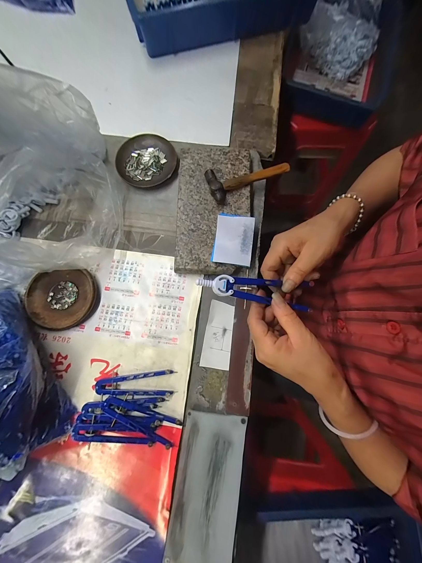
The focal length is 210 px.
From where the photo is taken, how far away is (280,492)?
455 mm

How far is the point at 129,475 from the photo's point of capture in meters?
0.314

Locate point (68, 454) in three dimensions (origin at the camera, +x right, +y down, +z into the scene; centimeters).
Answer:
(-22.0, 26.7, 32.0)

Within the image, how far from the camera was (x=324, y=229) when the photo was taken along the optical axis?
0.248 meters

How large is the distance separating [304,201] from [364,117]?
36.1 cm

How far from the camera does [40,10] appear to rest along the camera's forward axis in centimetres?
51.5

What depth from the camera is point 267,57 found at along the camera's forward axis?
0.487 metres

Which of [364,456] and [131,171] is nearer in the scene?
[364,456]

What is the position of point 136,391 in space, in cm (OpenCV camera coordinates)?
(-12.0, 17.7, 33.5)

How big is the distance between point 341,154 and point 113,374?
92.1 cm

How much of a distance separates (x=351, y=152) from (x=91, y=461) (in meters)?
1.041

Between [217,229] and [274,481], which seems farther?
[274,481]

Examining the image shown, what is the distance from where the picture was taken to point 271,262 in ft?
0.851

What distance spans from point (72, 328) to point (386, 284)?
45.2 centimetres

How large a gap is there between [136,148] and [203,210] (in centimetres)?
20.6

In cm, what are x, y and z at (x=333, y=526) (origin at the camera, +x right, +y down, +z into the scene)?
(23.2, 46.4, 39.2)

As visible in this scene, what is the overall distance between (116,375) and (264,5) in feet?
2.635

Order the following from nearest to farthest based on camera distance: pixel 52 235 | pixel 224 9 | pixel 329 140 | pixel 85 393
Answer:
1. pixel 85 393
2. pixel 52 235
3. pixel 224 9
4. pixel 329 140

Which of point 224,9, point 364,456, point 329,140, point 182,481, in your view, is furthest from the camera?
point 329,140

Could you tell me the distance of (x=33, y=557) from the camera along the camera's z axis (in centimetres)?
29.5

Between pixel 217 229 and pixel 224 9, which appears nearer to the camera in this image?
pixel 217 229

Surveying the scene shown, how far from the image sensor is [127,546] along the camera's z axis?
29.4cm

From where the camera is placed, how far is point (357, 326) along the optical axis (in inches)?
9.51
